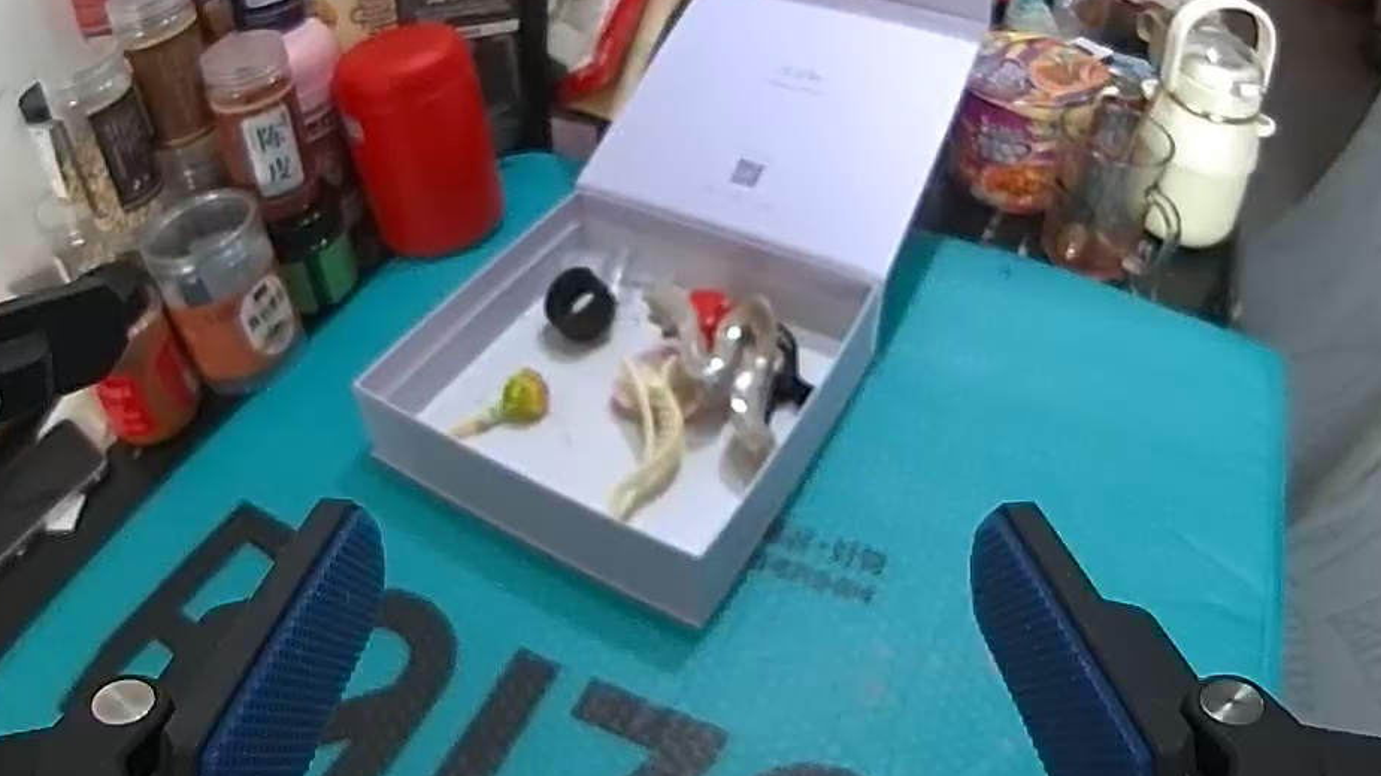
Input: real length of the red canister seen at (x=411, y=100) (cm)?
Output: About 16.5 centimeters.
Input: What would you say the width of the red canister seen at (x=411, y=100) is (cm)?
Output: About 9.9 centimeters.
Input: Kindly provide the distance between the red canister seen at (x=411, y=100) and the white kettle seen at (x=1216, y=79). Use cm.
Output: About 56.7 centimeters.
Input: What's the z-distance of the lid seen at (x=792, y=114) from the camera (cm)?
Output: About 60.8 centimeters.
